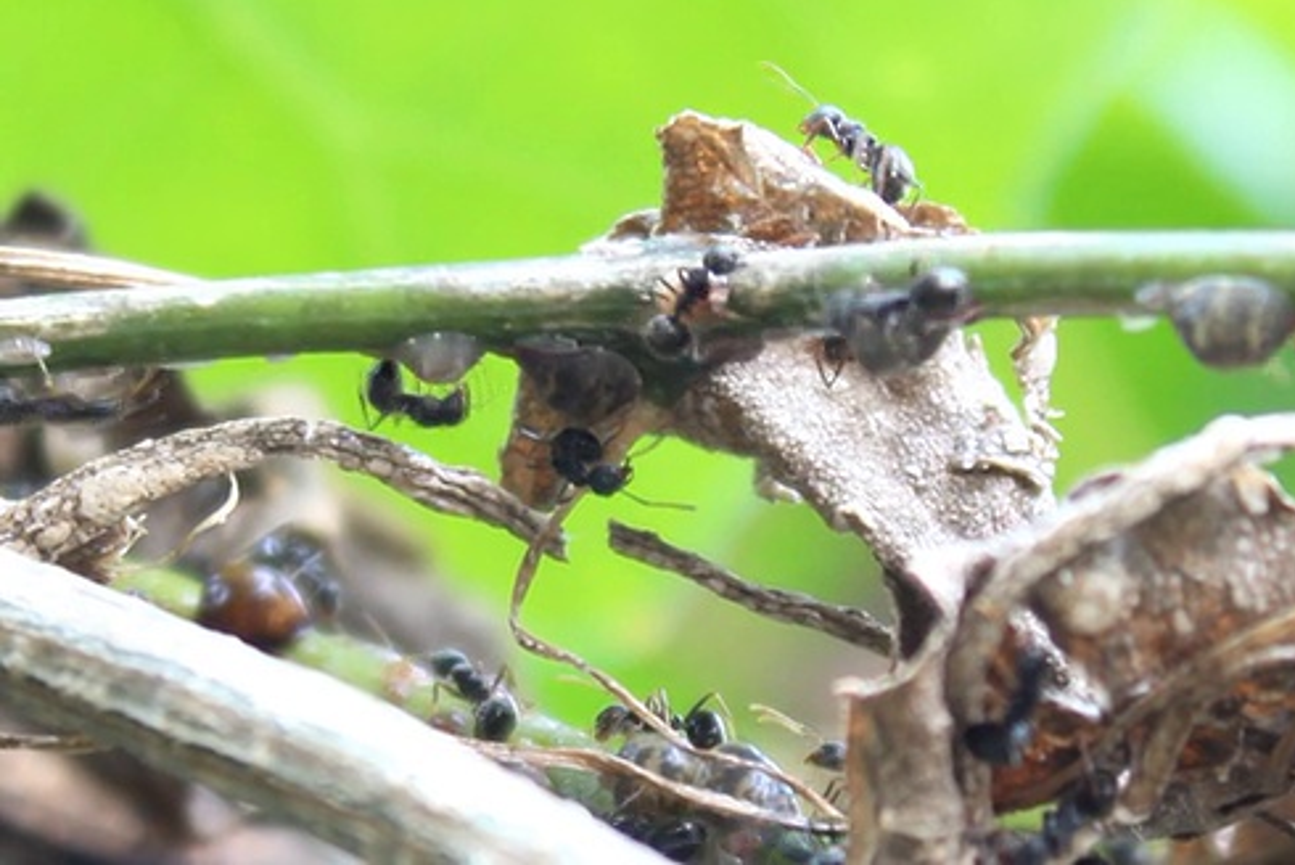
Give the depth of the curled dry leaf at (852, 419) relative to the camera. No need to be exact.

0.07 m

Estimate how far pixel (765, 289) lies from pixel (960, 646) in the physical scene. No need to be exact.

0.01 m

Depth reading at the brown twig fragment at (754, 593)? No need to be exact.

0.08 m

